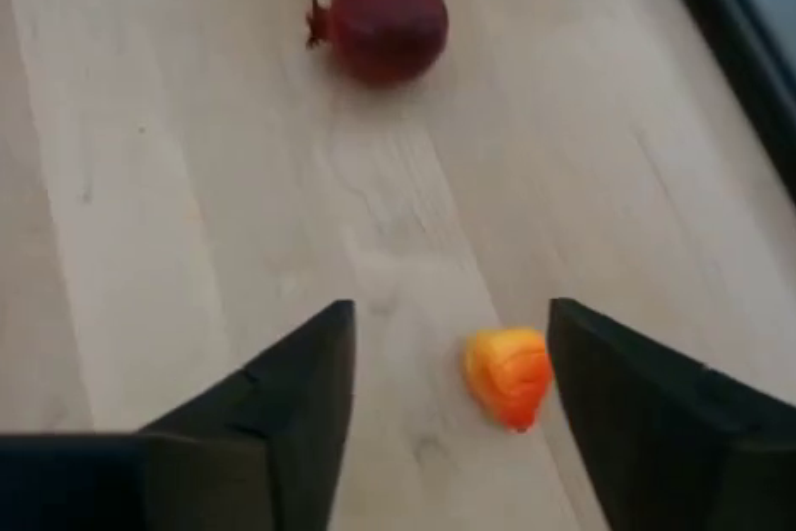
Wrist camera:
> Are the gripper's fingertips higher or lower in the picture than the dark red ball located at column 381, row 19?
Lower
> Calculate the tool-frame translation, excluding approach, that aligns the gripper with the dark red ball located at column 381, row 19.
Left by 0.016 meters / up by 0.056 meters
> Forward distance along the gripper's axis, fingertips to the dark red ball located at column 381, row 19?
0.115 meters
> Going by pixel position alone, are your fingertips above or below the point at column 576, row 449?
Above
